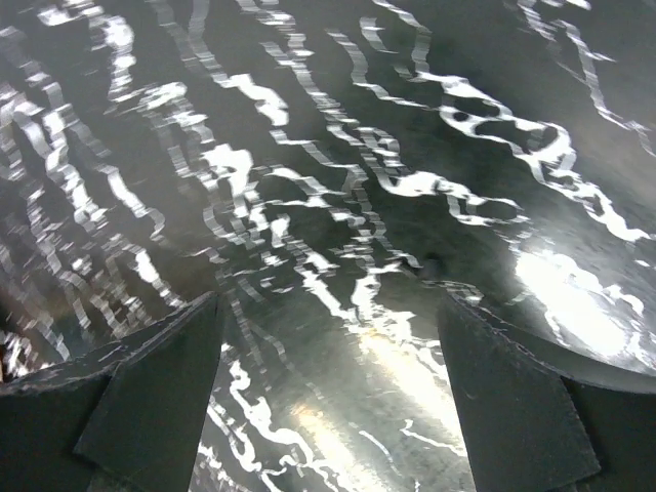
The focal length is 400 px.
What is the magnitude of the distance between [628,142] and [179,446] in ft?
0.831

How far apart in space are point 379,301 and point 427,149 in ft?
0.346

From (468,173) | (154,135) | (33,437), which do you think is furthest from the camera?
(154,135)

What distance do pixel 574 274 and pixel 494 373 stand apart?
171 mm

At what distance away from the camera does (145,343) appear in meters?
0.095

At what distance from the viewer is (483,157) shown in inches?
9.47

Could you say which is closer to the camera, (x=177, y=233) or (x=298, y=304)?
(x=298, y=304)

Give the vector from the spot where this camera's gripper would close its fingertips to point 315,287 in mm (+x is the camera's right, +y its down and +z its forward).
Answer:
(-10, 8, 143)

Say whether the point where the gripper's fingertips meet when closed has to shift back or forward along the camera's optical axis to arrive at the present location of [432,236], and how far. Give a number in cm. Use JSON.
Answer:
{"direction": "forward", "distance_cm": 10.8}

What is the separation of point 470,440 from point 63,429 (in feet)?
0.343

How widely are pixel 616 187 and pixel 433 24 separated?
0.141 m

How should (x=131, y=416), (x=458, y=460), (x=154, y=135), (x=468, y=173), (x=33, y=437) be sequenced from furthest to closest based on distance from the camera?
(x=154, y=135)
(x=458, y=460)
(x=468, y=173)
(x=131, y=416)
(x=33, y=437)

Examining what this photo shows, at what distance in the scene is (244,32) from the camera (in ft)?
0.931

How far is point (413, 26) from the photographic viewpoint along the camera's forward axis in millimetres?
244

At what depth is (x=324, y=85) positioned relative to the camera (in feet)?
0.882

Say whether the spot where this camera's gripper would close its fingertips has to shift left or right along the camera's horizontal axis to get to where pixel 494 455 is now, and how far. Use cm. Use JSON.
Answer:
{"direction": "right", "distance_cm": 4.2}

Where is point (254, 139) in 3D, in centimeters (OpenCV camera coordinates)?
(-5.6, -8.1, 29.3)

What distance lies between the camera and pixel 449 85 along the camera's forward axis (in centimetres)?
24.1

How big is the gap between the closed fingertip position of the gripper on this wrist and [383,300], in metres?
0.132

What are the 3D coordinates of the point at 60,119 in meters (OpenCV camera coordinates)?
(-0.244, -0.118, 0.358)

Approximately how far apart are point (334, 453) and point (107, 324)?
9.42 inches

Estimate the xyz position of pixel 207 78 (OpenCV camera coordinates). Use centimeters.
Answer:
(-9.3, -12.9, 29.9)

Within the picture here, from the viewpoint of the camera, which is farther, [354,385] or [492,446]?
[354,385]

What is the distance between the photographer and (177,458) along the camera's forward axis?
0.106 meters

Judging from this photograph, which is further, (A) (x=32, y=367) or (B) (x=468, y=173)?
(A) (x=32, y=367)

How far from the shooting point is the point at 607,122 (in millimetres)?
216

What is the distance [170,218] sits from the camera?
1.082 ft
